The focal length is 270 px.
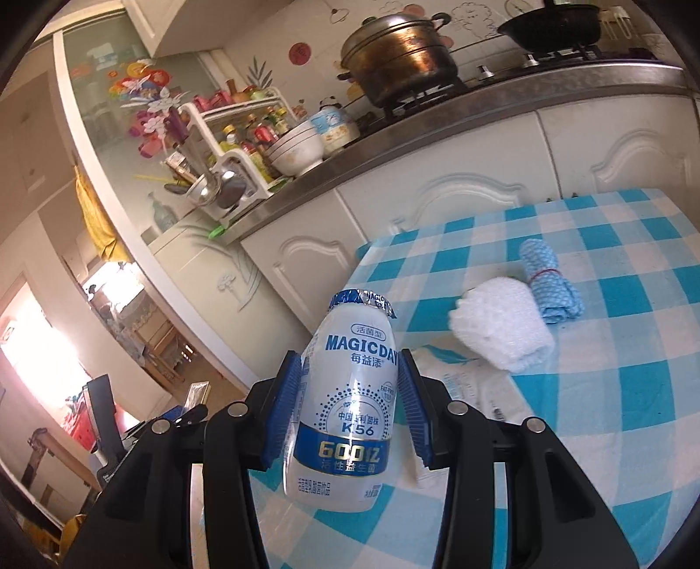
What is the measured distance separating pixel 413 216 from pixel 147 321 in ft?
8.428

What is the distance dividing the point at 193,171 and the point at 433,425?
75.6 centimetres

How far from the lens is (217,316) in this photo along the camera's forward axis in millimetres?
788

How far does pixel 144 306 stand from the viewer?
194.5 centimetres

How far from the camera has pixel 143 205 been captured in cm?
61.9

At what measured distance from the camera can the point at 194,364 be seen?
7.796 feet

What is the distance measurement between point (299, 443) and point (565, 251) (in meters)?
0.350

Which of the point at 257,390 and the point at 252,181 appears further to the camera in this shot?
the point at 252,181

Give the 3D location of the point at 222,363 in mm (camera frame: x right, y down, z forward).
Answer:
(-399, 225, 739)

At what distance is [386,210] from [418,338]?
314 millimetres

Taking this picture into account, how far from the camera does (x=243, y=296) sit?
869mm

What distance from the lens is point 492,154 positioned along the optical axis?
0.362 meters

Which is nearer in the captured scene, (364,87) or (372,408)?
(372,408)

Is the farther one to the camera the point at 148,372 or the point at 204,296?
the point at 148,372

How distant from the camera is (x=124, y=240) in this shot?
0.537m

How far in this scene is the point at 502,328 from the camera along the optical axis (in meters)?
0.163

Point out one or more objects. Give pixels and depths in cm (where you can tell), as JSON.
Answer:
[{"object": "clear empty MAGICDAY drink bottle", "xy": [350, 394]}, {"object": "rolled blue cloth", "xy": [549, 285], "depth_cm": 19.8}]

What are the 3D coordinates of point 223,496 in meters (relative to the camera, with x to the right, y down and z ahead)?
(-0.028, 0.045, 0.041)
